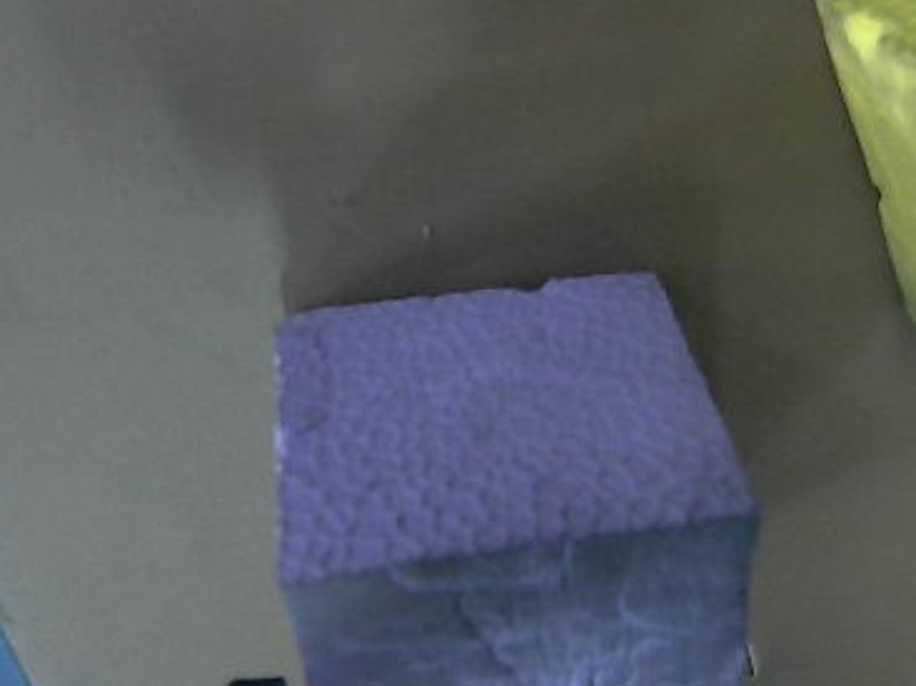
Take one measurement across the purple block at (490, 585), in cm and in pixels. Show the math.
Actual span: about 5.4 cm
Endpoints: (290, 610), (751, 553)
Apparent span = sqrt((751 - 290)^2 + (610 - 553)^2) = 465 px
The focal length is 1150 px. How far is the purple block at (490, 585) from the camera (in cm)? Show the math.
Distance from the camera = focal length * actual span / apparent span = 1150 * 5.4 / 465 = 13.4 cm
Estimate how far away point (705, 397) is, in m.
0.154
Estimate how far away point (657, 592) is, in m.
0.138
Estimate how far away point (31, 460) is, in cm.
18.4
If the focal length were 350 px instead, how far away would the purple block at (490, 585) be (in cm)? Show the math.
Distance from the camera = focal length * actual span / apparent span = 350 * 5.4 / 465 = 4.1 cm
